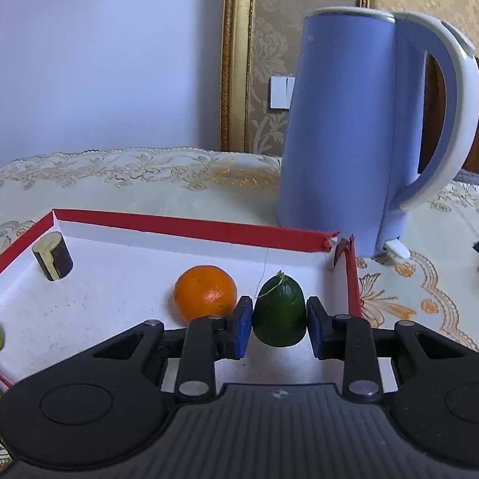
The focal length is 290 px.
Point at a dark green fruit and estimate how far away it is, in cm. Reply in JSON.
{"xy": [279, 315], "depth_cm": 12.5}
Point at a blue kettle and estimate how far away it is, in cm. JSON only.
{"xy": [350, 178], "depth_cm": 24.2}
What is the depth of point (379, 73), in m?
0.197
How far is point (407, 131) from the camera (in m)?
0.216
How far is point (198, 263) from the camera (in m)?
0.249
